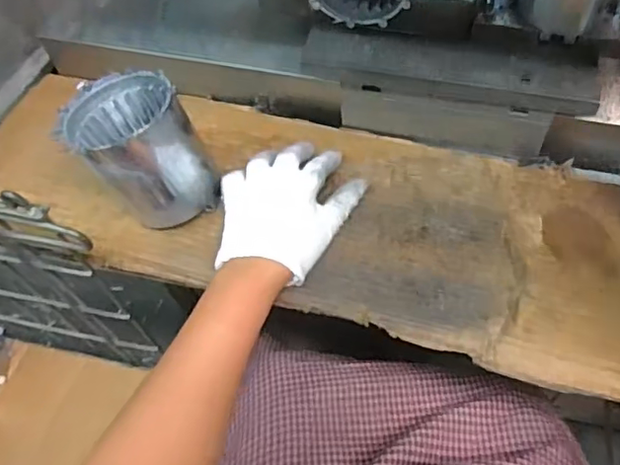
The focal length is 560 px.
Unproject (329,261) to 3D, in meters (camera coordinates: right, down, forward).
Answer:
(0.020, 0.023, 0.512)

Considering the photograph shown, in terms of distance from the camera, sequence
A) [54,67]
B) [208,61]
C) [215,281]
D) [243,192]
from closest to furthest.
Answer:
[215,281], [243,192], [208,61], [54,67]

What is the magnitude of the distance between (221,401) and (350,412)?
268mm

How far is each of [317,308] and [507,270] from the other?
171 millimetres

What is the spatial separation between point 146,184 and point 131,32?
0.734 ft

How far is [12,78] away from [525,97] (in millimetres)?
594

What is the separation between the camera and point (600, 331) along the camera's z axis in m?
0.450

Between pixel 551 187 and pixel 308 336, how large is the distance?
1.754ft

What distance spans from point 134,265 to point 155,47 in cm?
23.7

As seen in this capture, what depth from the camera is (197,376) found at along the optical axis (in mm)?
421

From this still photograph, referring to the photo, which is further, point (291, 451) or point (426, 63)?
point (291, 451)

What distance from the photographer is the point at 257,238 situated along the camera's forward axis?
0.502m

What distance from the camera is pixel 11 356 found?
2.653 feet

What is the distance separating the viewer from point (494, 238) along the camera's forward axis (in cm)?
50.9

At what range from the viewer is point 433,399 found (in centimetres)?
66.7

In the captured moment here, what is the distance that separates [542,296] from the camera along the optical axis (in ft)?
1.538

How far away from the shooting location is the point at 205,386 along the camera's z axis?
1.375 feet

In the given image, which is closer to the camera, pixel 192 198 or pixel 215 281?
pixel 215 281

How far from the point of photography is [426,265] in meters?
0.501

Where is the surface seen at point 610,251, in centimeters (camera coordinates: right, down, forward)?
(27.6, 1.8, 48.6)

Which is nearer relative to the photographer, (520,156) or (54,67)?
(520,156)

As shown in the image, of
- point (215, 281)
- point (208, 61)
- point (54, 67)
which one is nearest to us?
point (215, 281)

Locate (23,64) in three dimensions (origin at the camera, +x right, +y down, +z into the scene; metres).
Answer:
(-0.340, -0.207, 0.707)
